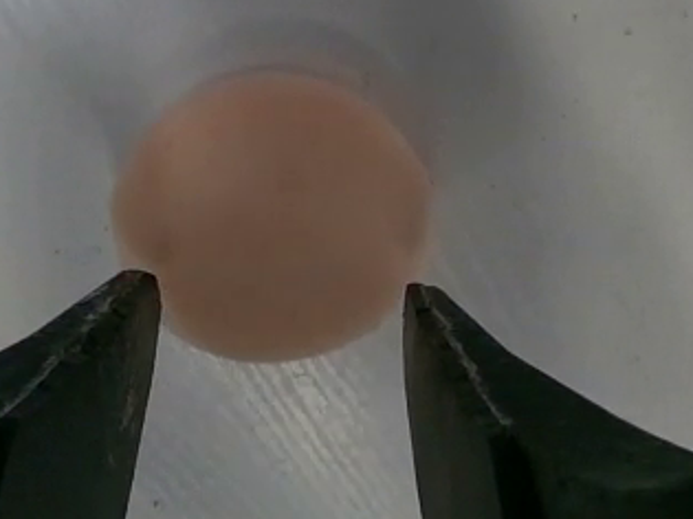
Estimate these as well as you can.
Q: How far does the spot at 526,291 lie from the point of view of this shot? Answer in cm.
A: 18
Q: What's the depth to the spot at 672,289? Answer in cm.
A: 18
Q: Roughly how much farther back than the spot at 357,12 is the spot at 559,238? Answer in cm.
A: 3
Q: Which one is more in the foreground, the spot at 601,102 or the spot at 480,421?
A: spot at 480,421
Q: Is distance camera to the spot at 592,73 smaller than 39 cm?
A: yes
